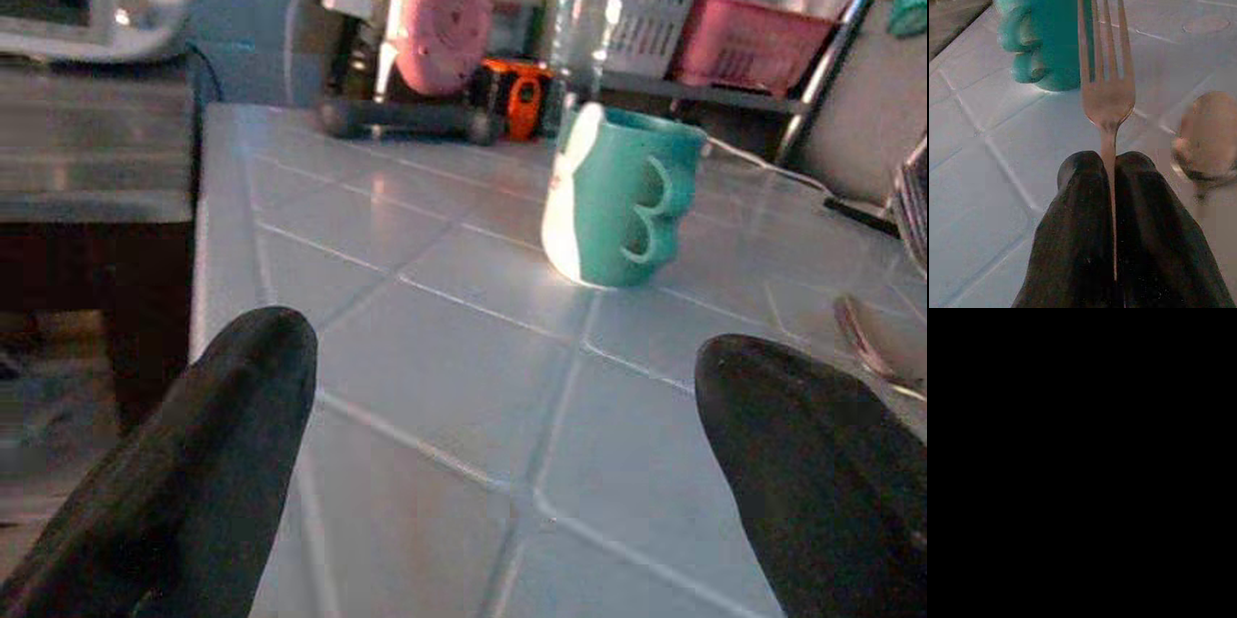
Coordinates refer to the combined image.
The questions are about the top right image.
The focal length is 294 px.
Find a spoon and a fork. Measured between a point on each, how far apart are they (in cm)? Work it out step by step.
Spoon: pixel (1207, 138), depth ~ 16.2 cm
Fork: pixel (1105, 84), depth ~ 12.4 cm
Offset across the image ~ 6.4 cm
Depth offset = 16.2 - 12.4 = 3.8 cm
Straight-line distance = sqrt(offset across the image**2 + depth offset**2) = sqrt(6.4**2 + 3.8**2) = 7.4 cm
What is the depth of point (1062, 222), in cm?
6.4
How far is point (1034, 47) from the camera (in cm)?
21.3
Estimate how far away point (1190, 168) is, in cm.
15.9
